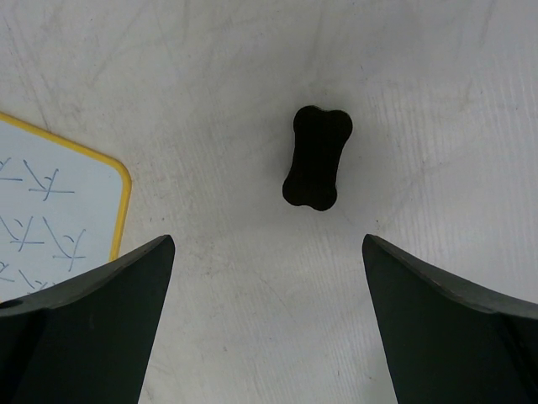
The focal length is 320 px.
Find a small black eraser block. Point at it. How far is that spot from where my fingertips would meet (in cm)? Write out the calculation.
Where the fingertips would meet: at (265, 242), depth ≈ 14.9 cm
Small black eraser block: at (322, 130), depth ≈ 22.3 cm
Ahead = object depth - fingertip depth = 22.3 - 14.9 = 7.4 cm
Right of the fingertips ≈ 3.9 cm
Down from the fingertips ≈ -6.9 cm
Distance = √(ahead² + right² + down²) = √(7.4² + 3.9² + (-6.9)²) = 10.8 cm
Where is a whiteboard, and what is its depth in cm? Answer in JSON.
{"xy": [64, 193], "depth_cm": 30.5}
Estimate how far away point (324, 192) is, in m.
0.234
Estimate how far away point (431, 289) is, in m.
0.087
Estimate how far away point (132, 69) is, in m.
0.259
